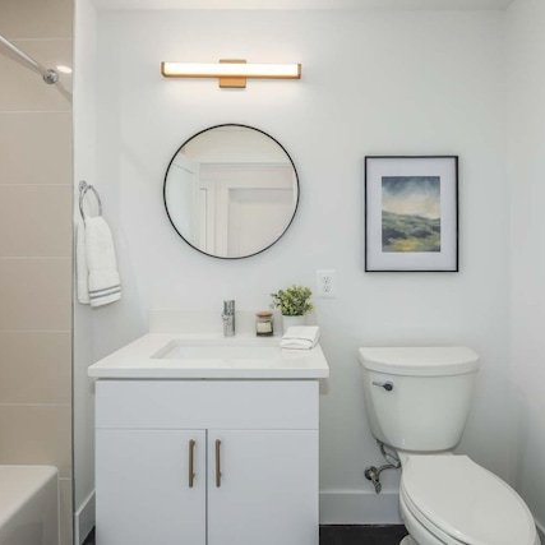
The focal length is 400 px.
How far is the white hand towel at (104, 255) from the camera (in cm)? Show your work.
Endpoints: (99, 215), (105, 305)
Physical size ≈ 37.0 cm
Size in the image = sqrt((105 - 99)^2 + (305 - 215)^2) = 90 px
Distance from the camera = focal length * physical size / size in the image = 400 * 37.0 / 90 = 164.4 cm
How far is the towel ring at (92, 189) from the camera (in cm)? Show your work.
Endpoints: (83, 180), (88, 216)
Physical size ≈ 14.9 cm
Size in the image = sqrt((88 - 83)^2 + (216 - 180)^2) = 36 px
Distance from the camera = focal length * physical size / size in the image = 400 * 14.9 / 36 = 165.6 cm
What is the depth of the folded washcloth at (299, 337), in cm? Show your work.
Endpoints: (281, 336), (319, 337)
Physical size ≈ 14.0 cm
Size in the image = sqrt((319 - 281)^2 + (337 - 336)^2) = 38 px
Distance from the camera = focal length * physical size / size in the image = 400 * 14.0 / 38 = 147.4 cm
